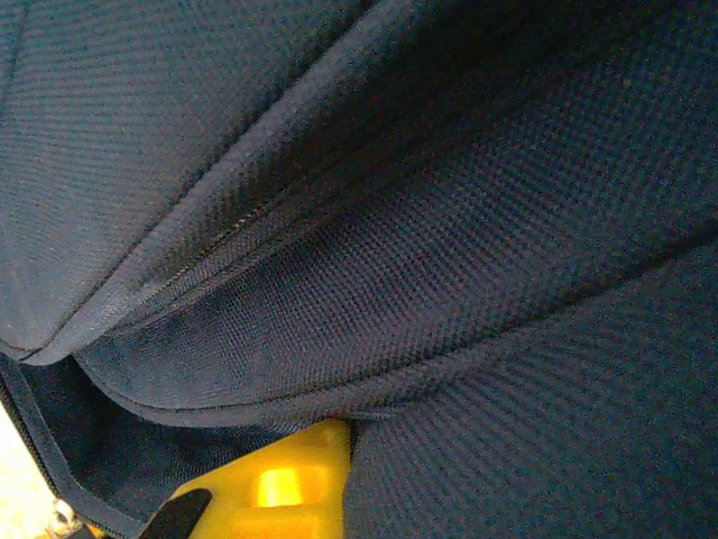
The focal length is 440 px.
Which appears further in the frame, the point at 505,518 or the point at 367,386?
the point at 367,386

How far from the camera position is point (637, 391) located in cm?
5.2

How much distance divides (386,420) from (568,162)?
0.049 m

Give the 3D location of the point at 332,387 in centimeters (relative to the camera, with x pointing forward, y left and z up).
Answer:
(8.1, 0.5, -2.1)

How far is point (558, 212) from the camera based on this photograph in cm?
6.2

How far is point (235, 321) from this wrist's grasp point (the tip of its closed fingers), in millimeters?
38

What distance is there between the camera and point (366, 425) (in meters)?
0.083

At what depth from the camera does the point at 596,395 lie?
54 mm

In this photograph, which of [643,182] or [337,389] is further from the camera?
[337,389]

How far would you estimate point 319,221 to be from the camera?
7.8 centimetres

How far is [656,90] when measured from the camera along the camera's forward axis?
0.055m

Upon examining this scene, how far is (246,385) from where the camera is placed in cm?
9.7

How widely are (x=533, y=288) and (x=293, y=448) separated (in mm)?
48

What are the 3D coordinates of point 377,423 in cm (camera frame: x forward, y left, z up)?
(7.6, -0.3, -2.6)

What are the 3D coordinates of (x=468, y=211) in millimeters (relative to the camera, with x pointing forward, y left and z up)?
(67, -17, 10)

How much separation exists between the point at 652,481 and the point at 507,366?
0.021 m

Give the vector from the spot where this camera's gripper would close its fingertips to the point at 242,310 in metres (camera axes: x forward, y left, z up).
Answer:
(0.003, 0.026, 0.027)

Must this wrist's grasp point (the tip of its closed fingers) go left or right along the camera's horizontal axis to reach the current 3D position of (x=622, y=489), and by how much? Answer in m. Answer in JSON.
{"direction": "right", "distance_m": 0.028}

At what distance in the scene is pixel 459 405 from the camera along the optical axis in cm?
6.4

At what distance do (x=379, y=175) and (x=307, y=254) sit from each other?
0.83 inches

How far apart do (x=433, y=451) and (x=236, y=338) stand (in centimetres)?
5.4

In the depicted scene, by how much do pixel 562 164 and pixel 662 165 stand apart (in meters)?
0.012

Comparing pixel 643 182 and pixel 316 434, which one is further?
pixel 316 434

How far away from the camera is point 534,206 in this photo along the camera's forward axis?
0.063m
